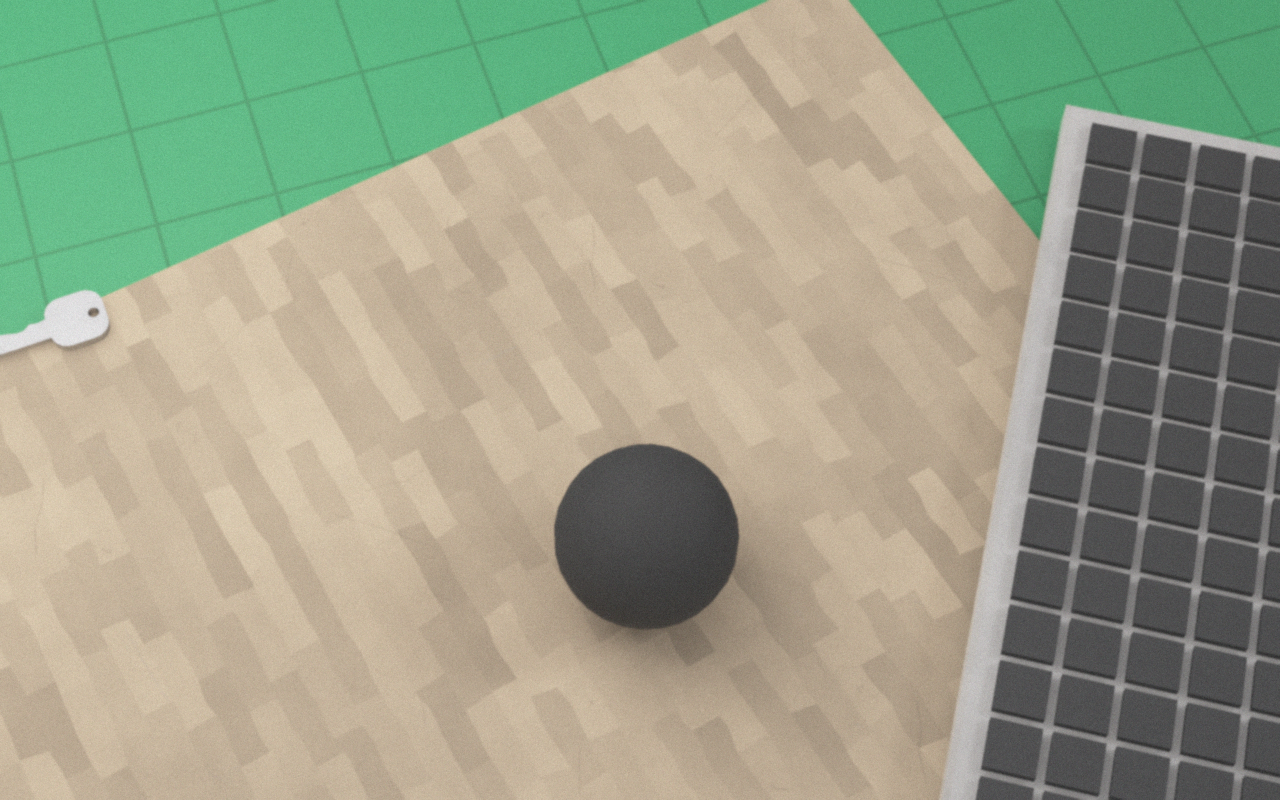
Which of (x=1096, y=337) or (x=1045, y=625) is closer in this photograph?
(x=1045, y=625)

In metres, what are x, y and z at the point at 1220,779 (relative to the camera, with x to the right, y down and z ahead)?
(0.171, 0.112, 0.642)

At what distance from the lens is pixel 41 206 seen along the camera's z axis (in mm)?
757

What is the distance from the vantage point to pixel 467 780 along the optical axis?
655 millimetres

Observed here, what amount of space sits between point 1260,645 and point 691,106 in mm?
276

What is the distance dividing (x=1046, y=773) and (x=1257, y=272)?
19.7 centimetres

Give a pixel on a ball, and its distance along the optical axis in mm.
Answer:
(646, 536), 636 mm

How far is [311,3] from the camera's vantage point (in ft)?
2.640

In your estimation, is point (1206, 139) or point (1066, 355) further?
point (1206, 139)

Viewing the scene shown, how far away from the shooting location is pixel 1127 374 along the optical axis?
71.0 centimetres

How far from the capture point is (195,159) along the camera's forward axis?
768 millimetres

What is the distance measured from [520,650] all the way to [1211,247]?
0.271m

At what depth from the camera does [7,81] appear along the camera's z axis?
784 millimetres

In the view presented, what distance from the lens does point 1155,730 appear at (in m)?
0.649

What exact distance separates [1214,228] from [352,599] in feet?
1.035

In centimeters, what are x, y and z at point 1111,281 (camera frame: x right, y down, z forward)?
(15.8, -4.0, 72.8)

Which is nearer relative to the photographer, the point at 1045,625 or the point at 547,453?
the point at 1045,625

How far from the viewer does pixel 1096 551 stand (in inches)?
26.69
